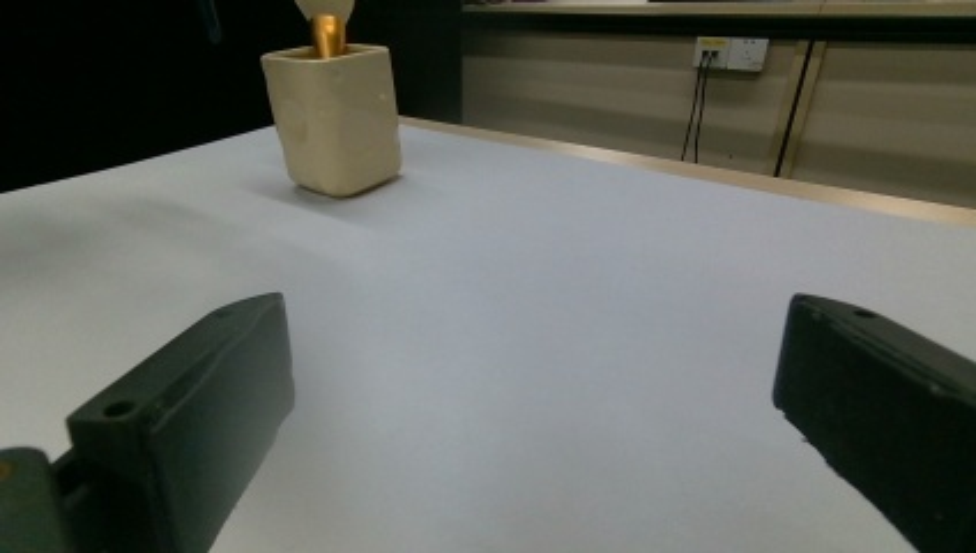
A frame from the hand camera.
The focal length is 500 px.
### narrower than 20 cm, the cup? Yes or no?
yes

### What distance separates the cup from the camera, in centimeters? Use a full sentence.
Seen from the camera, the cup lies at a depth of 37.7 cm.

